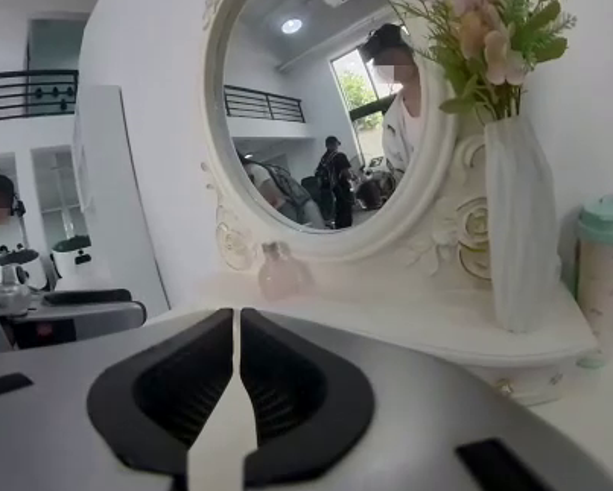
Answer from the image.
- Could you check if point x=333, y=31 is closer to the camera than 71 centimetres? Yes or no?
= Yes.
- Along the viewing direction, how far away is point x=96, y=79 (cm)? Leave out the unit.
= 106.6
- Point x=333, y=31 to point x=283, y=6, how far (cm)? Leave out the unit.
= 13.6
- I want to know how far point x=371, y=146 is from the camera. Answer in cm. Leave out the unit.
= 35.5
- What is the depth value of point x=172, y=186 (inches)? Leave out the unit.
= 28.0
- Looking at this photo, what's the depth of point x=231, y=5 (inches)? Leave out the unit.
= 13.0
